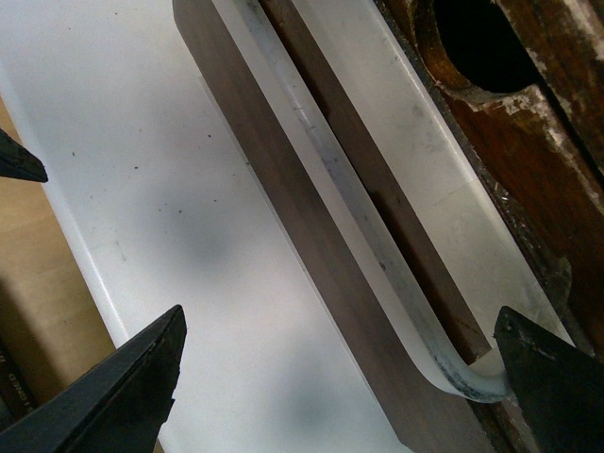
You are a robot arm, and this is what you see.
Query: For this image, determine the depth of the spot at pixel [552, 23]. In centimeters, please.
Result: 7.8 centimeters
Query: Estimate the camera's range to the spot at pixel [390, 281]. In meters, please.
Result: 0.101 meters
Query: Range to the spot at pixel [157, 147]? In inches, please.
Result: 10.3 inches
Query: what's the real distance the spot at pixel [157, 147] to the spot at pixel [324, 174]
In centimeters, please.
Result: 19.4 centimeters
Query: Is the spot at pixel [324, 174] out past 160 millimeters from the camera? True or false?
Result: False
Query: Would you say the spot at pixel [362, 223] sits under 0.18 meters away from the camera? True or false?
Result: True
